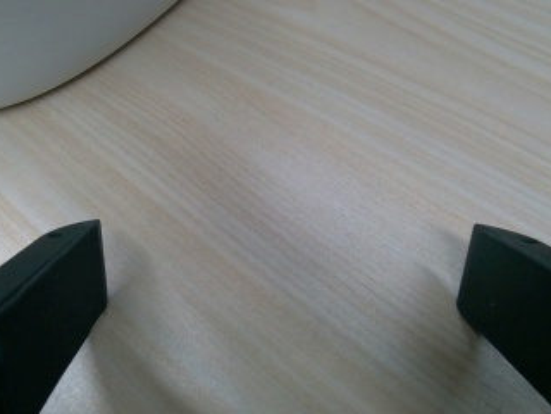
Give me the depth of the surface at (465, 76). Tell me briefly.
Looks like 140 mm.
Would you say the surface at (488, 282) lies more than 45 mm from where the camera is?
Yes.
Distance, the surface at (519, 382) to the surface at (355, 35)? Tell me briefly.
Just about 123 mm.
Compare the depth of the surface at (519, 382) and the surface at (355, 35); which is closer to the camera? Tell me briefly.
The surface at (519, 382), I think.
